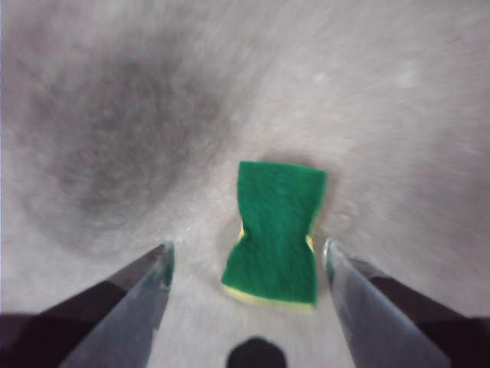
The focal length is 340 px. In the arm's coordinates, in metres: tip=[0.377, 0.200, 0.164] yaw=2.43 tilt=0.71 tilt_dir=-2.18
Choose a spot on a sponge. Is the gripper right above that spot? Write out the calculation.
Sponge: pixel (269, 268)
Going straight down, the gripper lands at: (263, 274)
Offset right in the picture ≈ 0.005 m
Offset up in the picture ≈ 0.004 m
Picture right, in the arm's axes = (cos(yaw), sin(yaw)) = (cos(2.43), sin(2.43)) = (-0.757, 0.653)
Picture up, in the arm's axes = (-sin(yaw), cos(yaw)) = (-0.653, -0.757)
Move = offset right × picture right + offset up × picture up = 0.005 × (-0.757, 0.653) + 0.004 × (-0.653, -0.757) = (-0.006, 0.000) m
Goal = tip + move = (0.377, 0.200) + (-0.006, 0.000) = (0.371, 0.200) m
Length of the move = √((-0.006)² + 0.000²) = 0.006 m
Lined up (within 0.02 m)? 0.006 < 0.02, so yes
